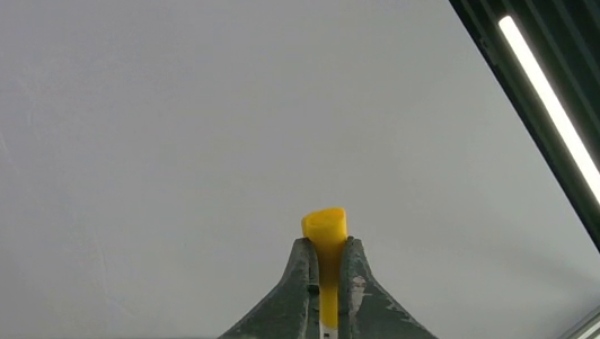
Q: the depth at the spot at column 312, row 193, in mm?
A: 744mm
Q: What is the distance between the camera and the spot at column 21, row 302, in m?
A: 0.695m
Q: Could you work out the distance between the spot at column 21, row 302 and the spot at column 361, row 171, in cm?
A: 51.7cm
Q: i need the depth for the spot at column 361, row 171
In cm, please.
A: 75.3cm
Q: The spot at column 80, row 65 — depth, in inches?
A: 28.4in
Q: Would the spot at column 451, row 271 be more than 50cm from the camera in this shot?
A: yes
